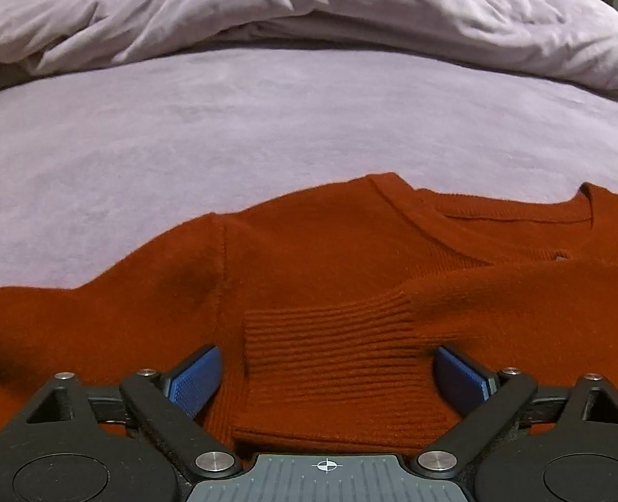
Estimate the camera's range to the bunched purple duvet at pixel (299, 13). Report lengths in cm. About 53 centimeters
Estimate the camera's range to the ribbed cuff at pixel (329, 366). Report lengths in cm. About 14 centimeters
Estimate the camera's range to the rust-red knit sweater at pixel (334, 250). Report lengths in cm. About 19 centimeters
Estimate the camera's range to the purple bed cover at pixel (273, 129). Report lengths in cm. About 31 centimeters
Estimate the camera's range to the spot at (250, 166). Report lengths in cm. About 26 centimeters
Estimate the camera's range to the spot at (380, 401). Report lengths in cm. About 13 centimeters
